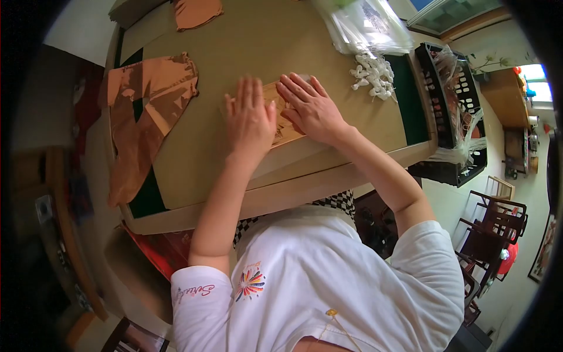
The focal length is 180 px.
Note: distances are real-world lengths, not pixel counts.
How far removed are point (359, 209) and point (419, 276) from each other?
66.4cm

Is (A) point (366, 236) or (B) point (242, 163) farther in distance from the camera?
(A) point (366, 236)

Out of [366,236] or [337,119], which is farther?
[366,236]

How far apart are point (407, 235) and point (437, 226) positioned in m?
0.055

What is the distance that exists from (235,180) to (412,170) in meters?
0.627

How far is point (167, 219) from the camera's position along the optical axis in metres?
0.337

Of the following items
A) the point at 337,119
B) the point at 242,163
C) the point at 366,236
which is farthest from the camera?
the point at 366,236

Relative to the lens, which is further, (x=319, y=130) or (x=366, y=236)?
(x=366, y=236)

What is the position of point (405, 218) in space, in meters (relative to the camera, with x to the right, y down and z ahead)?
(0.213, 0.079, 0.265)

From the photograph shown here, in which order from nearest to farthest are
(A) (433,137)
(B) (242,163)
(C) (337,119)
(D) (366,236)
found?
1. (B) (242,163)
2. (C) (337,119)
3. (A) (433,137)
4. (D) (366,236)

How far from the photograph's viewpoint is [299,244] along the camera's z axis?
0.313 m

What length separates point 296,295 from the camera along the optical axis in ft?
0.702

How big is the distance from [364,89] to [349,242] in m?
0.320

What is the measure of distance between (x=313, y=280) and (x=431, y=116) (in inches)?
20.19

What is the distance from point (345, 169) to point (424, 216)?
0.620ft

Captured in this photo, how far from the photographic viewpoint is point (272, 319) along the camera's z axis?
7.01 inches

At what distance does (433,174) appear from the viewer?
455 mm

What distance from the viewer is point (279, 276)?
244 millimetres

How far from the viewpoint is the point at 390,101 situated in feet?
1.163

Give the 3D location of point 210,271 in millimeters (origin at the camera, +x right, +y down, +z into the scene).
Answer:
(-123, 159, 247)

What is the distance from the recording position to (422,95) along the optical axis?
35.7 cm

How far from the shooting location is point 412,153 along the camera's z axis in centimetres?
38.0

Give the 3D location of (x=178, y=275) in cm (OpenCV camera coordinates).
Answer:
(-18.0, 16.8, 22.6)
